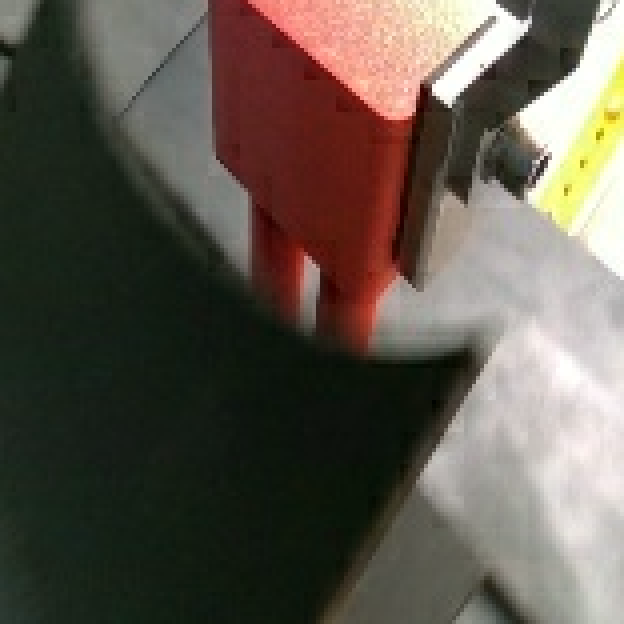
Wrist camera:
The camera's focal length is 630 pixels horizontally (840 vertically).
Q1. In this picture, how far from the camera is pixel (158, 142)? (Unit: millimetres)
A1. 453 mm.

Q2. In this picture, how far from the camera is pixel (274, 38)? (Unit: millimetres)
A2. 118 mm.

Q3. In this picture, how far from the camera is pixel (70, 302)? (Unit: millimetres)
A3. 120 mm.

Q4. In this picture, how far from the camera is pixel (74, 70)? (Unit: millimetres)
A4. 130 mm.

